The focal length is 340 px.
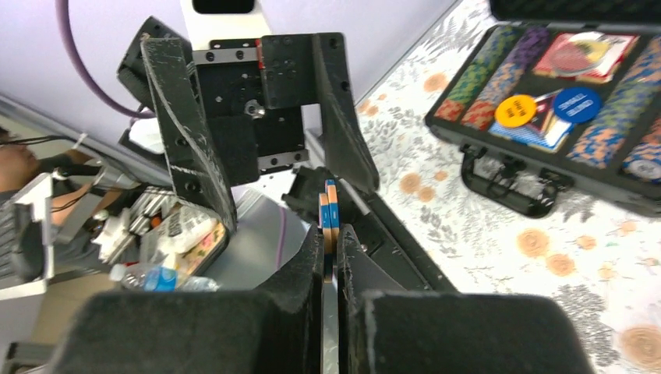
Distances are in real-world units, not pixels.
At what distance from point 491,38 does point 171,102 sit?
20.57 inches

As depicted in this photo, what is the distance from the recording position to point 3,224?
602 mm

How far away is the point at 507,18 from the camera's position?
542 millimetres

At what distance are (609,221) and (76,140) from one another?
86.9cm

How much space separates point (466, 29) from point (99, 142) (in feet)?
2.521

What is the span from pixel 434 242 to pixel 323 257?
17.57 inches

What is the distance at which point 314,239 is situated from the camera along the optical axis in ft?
0.397

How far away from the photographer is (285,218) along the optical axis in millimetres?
755

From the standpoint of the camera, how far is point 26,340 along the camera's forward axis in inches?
74.17

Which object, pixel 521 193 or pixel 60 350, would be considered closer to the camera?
pixel 60 350

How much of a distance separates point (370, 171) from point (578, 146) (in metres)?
0.319

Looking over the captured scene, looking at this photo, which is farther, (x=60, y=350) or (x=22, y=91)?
(x=22, y=91)

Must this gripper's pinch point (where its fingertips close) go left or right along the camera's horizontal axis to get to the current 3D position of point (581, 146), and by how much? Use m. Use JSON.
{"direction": "right", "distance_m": 0.284}

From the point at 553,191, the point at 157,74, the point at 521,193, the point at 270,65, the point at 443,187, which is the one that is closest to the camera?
the point at 157,74

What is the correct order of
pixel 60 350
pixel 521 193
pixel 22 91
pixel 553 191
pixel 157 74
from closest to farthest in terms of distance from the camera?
1. pixel 60 350
2. pixel 157 74
3. pixel 553 191
4. pixel 521 193
5. pixel 22 91

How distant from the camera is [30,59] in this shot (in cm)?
56.0

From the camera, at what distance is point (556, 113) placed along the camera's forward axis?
0.411m

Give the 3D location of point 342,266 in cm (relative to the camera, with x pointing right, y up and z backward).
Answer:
(0.3, -2.2, -9.7)

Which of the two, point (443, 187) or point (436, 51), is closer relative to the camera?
point (443, 187)

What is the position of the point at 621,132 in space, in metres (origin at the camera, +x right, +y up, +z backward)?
(0.318, 0.064, -0.368)

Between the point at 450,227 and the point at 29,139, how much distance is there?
0.765m

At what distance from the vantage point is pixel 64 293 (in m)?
2.280

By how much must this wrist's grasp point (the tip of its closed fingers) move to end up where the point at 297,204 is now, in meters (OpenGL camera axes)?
(-0.056, -0.003, -0.381)

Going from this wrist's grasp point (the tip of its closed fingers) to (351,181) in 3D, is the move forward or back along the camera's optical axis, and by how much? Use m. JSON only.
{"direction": "forward", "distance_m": 0.074}

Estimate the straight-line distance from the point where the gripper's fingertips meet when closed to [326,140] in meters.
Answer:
0.111

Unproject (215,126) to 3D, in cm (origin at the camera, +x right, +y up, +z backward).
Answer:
(-8.1, 4.4, -23.1)

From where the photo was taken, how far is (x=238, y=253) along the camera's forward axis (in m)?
0.807
